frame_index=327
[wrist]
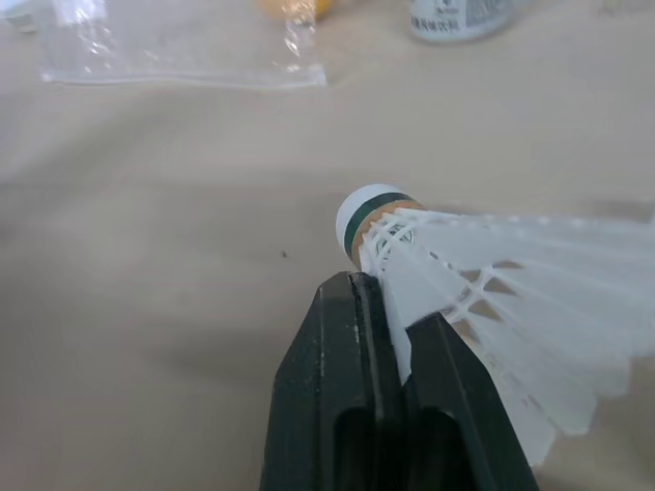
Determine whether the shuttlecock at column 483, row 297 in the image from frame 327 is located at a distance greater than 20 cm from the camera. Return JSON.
{"estimate": false}
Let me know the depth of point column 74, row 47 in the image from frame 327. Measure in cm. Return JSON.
{"estimate_cm": 31.5}
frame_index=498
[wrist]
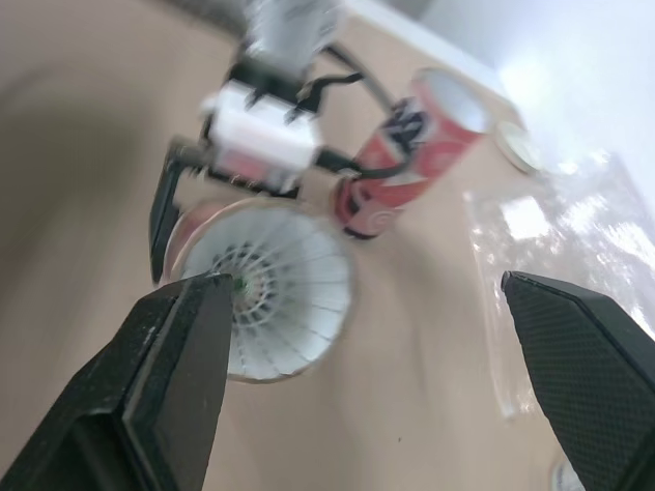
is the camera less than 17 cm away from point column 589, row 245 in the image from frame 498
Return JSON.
{"estimate": false}
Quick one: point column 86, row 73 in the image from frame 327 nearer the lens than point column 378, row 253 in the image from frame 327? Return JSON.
{"estimate": false}
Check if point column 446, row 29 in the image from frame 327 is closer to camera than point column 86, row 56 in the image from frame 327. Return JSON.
{"estimate": true}
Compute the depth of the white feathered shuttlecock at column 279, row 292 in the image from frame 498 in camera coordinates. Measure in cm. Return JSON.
{"estimate_cm": 19.1}
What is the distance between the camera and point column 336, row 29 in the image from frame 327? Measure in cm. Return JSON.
{"estimate_cm": 26.4}
